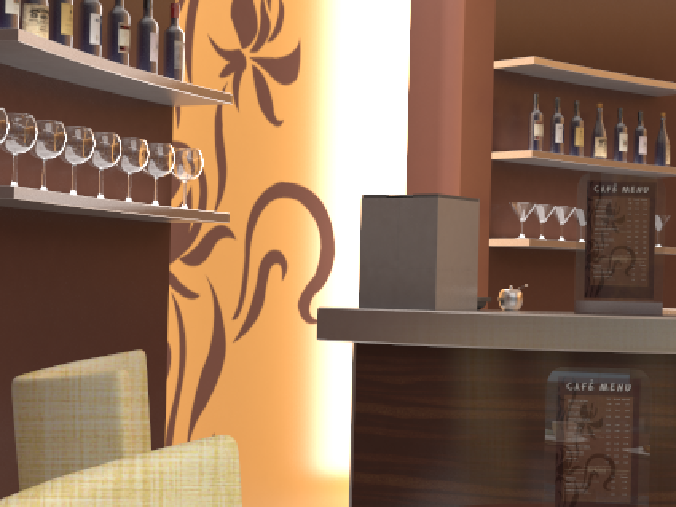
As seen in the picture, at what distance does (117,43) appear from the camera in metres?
4.60

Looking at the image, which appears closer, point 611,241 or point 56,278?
point 611,241

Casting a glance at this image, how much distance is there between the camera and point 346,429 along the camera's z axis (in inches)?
285

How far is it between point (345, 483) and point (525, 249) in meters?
1.51

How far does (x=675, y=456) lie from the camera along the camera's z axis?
12.8 ft

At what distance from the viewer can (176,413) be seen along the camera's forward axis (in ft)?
20.6

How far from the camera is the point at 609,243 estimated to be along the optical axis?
13.5ft

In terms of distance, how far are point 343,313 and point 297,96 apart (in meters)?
2.95

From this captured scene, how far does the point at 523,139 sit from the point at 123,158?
2918 mm

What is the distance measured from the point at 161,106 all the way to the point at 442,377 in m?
1.67

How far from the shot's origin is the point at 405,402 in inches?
160

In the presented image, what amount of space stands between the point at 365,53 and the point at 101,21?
9.88 feet

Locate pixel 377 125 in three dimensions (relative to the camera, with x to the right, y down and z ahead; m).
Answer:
(0.21, -0.67, 7.42)

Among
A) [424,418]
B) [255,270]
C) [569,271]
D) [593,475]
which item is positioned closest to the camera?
[593,475]

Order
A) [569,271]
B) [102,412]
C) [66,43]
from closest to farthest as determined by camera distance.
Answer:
[102,412] → [66,43] → [569,271]

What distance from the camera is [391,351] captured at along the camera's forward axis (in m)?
4.10

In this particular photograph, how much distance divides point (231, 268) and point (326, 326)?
7.99ft

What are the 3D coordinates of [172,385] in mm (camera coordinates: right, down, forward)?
(-726, 581, 6259)

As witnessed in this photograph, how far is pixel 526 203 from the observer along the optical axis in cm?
680

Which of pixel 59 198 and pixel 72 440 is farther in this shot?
pixel 59 198

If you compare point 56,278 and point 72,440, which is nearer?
point 72,440

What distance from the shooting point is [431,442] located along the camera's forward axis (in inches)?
158

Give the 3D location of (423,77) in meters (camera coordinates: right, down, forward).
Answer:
(0.49, -1.01, 8.10)
